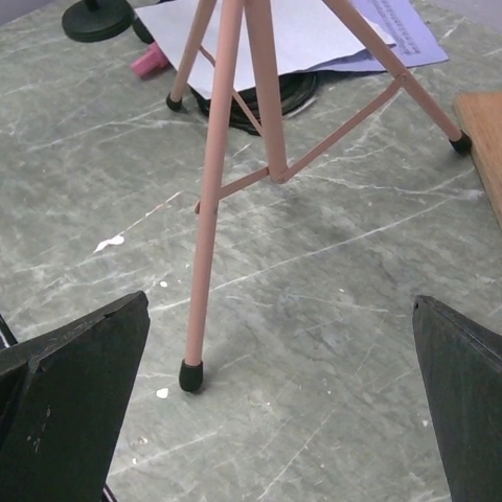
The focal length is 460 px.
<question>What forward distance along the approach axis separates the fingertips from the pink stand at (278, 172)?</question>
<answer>0.261 m in the pointing direction.</answer>
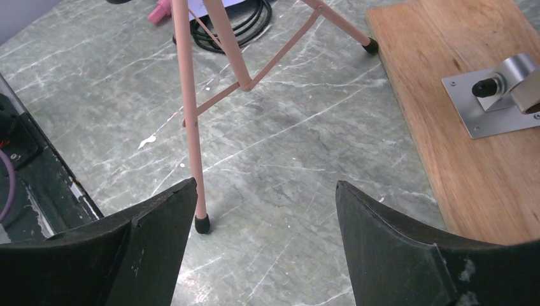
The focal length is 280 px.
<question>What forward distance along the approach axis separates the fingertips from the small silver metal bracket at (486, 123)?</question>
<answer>0.178 m in the pointing direction.</answer>
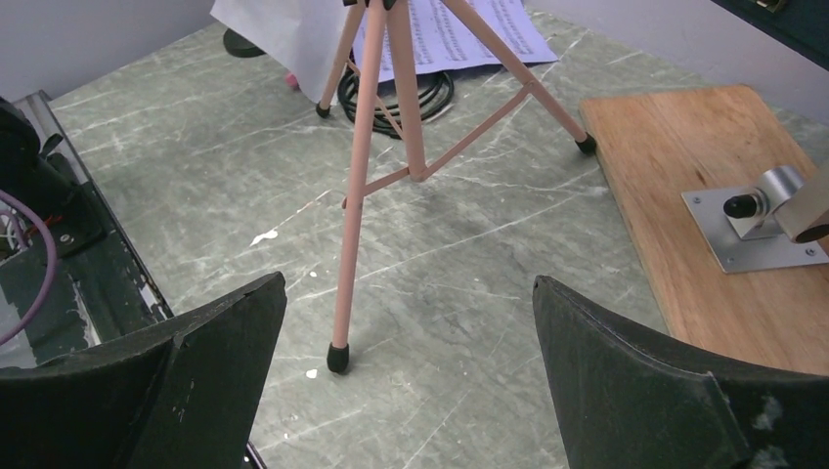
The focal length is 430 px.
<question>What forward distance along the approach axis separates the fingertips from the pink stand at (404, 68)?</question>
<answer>0.252 m in the pointing direction.</answer>
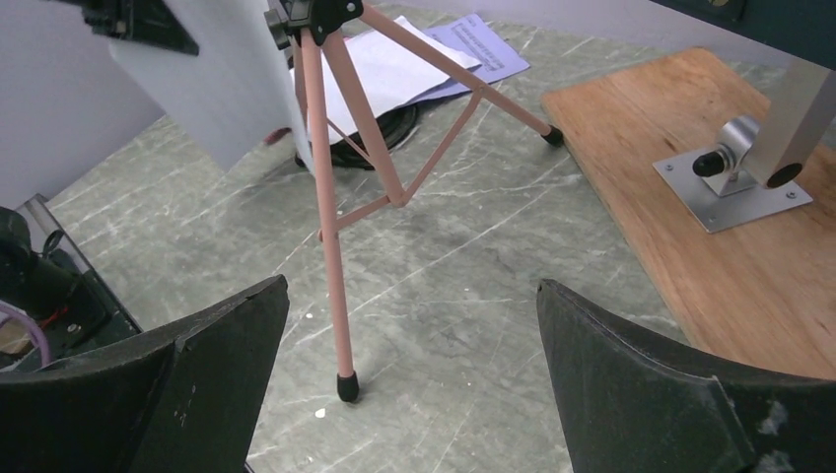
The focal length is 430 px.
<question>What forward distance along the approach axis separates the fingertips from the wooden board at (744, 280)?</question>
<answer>0.124 m in the pointing direction.</answer>
